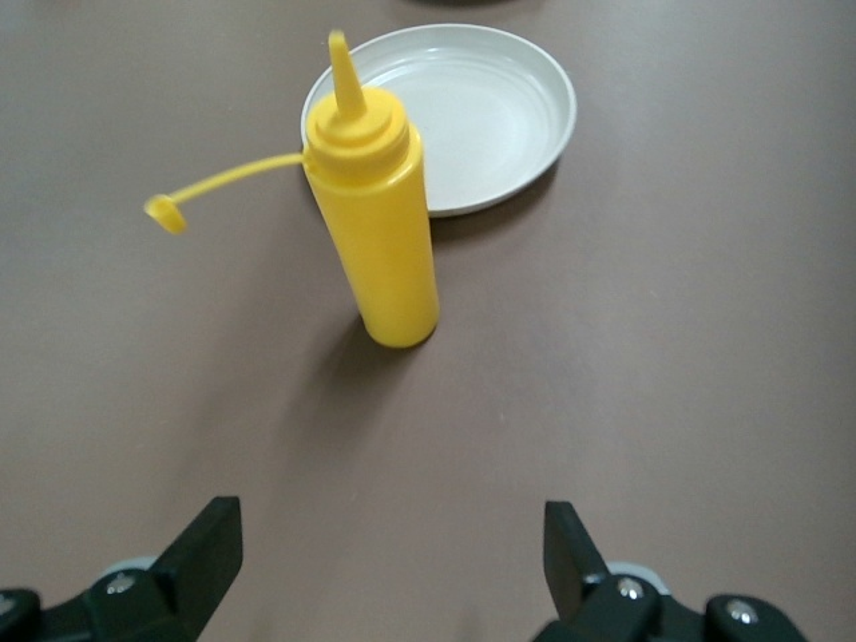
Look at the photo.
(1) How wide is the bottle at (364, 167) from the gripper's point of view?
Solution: 4.4 cm
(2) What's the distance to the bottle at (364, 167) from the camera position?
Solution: 18.6 cm
